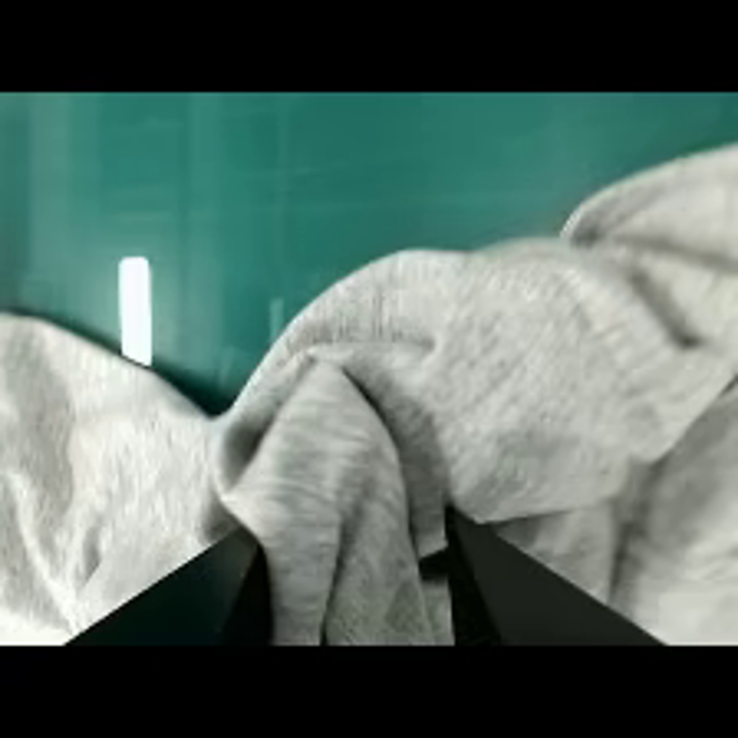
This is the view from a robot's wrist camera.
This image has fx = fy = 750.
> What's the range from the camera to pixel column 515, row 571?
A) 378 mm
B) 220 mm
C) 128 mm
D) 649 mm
C
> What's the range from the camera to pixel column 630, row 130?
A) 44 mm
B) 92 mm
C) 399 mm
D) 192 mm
D
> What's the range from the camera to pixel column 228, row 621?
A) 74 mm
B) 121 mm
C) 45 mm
B
